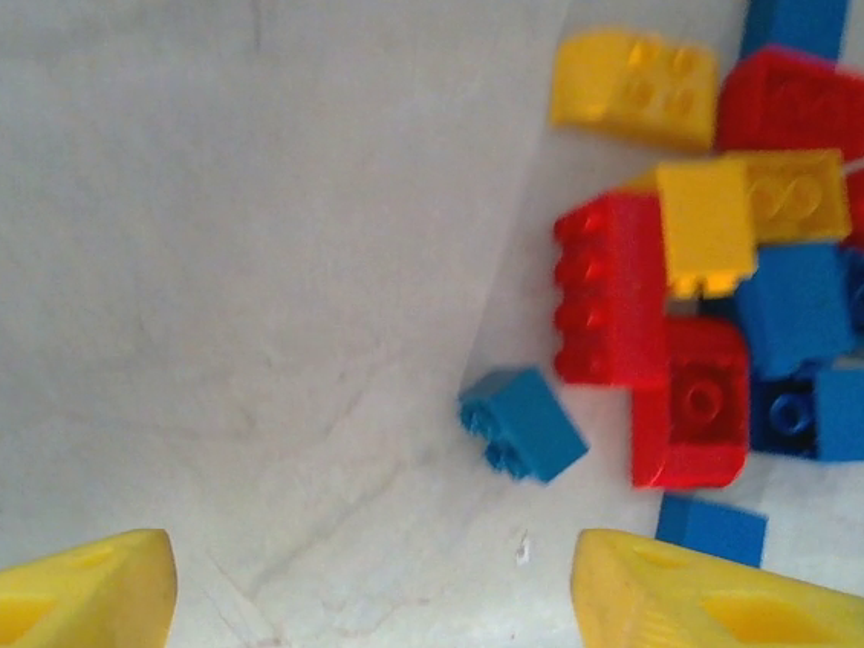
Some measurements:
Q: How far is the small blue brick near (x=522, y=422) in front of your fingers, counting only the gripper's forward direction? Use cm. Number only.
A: 8.3
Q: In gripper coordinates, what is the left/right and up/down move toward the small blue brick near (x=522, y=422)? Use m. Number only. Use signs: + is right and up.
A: [+0.046, -0.031]
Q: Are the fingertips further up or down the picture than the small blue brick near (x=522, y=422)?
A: down
